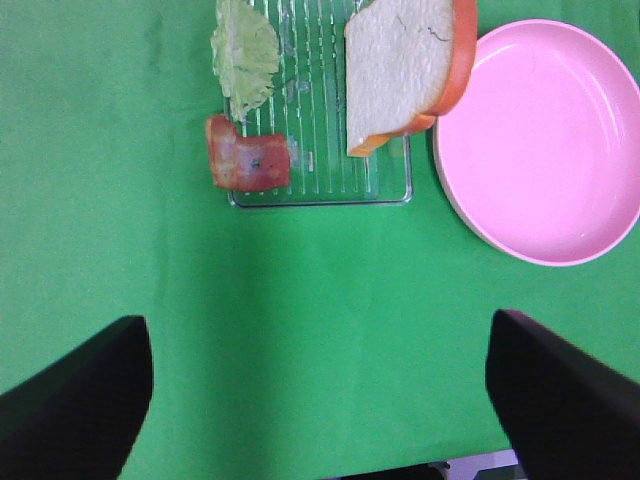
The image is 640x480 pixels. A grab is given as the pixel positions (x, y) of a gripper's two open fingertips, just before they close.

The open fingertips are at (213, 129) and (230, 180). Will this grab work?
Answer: No

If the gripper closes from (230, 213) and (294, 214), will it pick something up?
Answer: No

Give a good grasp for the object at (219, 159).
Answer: [[188, 155], [254, 158]]

